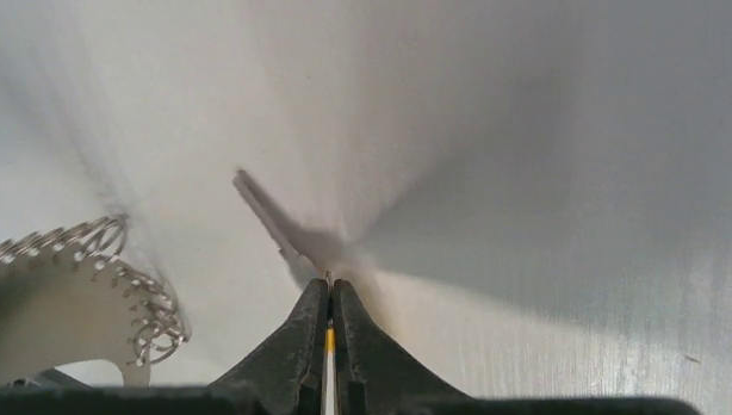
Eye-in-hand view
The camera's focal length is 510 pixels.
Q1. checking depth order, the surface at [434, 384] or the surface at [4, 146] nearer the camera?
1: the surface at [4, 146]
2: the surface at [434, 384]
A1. 2

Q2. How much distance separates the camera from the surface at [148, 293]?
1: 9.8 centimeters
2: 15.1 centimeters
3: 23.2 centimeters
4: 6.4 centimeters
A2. 3

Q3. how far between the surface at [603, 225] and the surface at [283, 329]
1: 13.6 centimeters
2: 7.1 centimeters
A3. 2

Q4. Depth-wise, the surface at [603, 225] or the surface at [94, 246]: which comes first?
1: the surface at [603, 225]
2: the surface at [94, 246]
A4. 1

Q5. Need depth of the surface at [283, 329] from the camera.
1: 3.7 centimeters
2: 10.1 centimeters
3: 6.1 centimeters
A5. 2

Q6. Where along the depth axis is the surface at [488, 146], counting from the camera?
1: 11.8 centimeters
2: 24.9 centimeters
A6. 1

